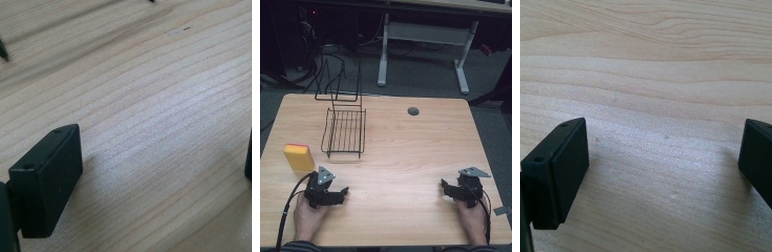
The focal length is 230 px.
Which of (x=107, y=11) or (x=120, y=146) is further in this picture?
(x=107, y=11)

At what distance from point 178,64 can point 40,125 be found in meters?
0.083

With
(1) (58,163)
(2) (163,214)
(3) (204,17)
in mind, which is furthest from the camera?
(3) (204,17)

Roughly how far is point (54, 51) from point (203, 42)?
9.3 centimetres

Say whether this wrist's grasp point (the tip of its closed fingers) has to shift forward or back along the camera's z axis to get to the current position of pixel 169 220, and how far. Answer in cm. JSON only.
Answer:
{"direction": "back", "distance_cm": 2.0}

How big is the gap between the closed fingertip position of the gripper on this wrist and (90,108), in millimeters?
40

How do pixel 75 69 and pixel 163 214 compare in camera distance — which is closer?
pixel 163 214

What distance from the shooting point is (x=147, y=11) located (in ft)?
0.519

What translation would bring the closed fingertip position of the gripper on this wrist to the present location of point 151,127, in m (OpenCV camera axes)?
(-0.005, -0.007, 0.001)

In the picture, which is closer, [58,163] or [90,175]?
[58,163]

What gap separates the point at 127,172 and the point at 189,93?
2.16 inches

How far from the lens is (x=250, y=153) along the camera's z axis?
8.4 centimetres

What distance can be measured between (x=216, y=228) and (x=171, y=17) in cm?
13.3

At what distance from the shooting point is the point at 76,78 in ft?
0.431

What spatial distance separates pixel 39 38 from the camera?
0.149 m

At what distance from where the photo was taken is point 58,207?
0.073 m

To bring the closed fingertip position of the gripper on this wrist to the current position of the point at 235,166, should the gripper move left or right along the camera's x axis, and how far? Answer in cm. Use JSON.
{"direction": "right", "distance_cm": 3.3}

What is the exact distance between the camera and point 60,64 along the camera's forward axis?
0.450 feet

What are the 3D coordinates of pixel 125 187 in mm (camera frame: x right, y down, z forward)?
(0, 27, 100)

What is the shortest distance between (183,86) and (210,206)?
64 millimetres

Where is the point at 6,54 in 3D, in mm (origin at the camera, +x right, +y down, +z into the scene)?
(-68, -41, 135)

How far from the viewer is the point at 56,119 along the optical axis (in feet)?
0.389

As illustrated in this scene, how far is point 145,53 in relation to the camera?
0.455 ft

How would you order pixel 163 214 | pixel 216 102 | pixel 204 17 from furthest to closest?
pixel 204 17
pixel 216 102
pixel 163 214

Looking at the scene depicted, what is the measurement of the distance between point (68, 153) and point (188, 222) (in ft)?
0.182

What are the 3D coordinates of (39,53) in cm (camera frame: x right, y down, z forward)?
(-5.3, -4.5, 14.3)

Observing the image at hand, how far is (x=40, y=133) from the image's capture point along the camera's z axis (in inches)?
4.53
